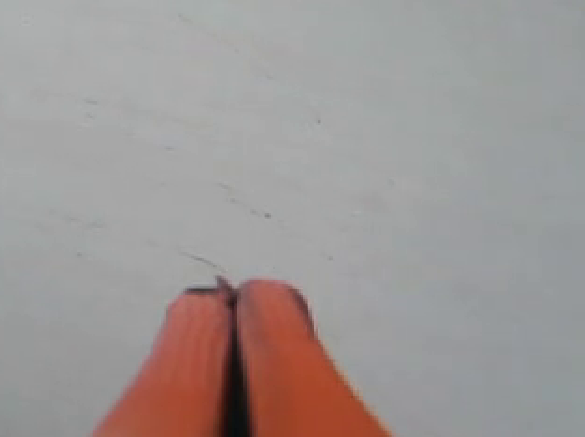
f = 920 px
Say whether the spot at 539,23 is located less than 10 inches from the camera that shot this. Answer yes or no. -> No
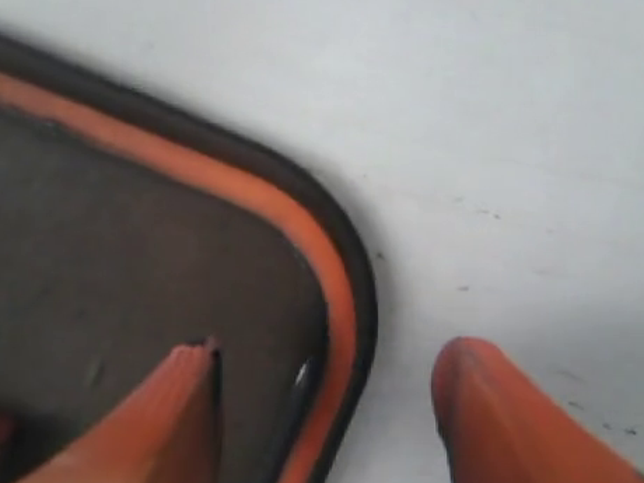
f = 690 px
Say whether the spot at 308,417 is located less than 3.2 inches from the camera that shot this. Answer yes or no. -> No
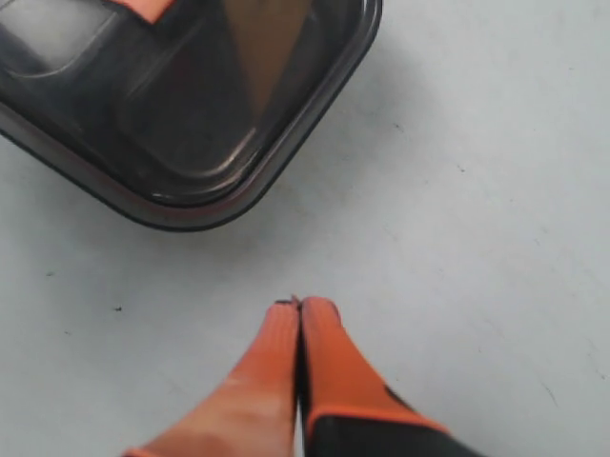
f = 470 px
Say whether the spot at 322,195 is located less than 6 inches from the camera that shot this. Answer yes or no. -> No
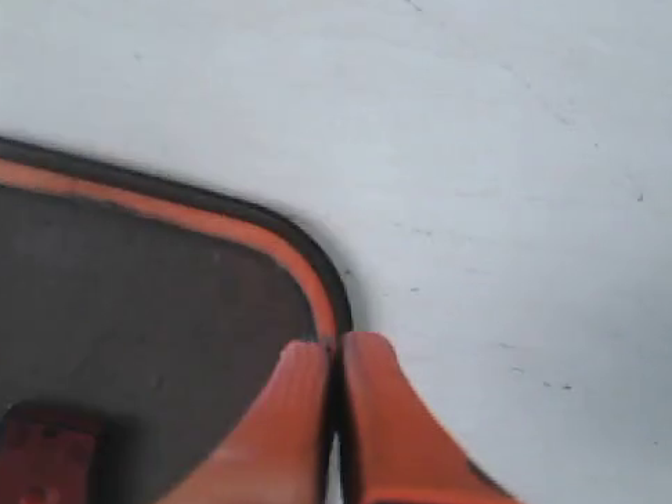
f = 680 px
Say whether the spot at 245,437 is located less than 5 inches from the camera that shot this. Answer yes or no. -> Yes
